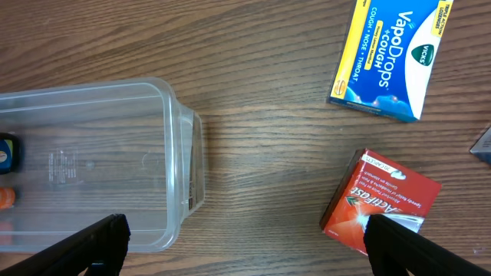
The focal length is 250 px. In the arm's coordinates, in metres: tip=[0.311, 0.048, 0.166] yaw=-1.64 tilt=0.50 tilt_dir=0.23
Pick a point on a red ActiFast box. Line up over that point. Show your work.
Red ActiFast box: pixel (380, 203)
Going straight down, the gripper lands at: (270, 177)
Gap right in the image ≈ 0.100 m
Gap up in the image ≈ -0.016 m
Image right, in the arm's axes = (cos(yaw), sin(yaw)) = (cos(-1.64), sin(-1.64)) = (-0.069, -0.998)
Image up, in the arm's axes = (-sin(yaw), cos(yaw)) = (0.998, -0.069)
Move = gap right × image right + gap up × image up = 0.100 × (-0.069, -0.998) + (-0.016) × (0.998, -0.069) = (-0.023, -0.099) m
Goal = tip + move = (0.311, 0.048) + (-0.023, -0.099) = (0.288, -0.051) m
Distance to move = √((-0.023)² + (-0.099)²) = 0.102 m
Lined up already (within 0.02 m)? 0.102 ≥ 0.02, so no
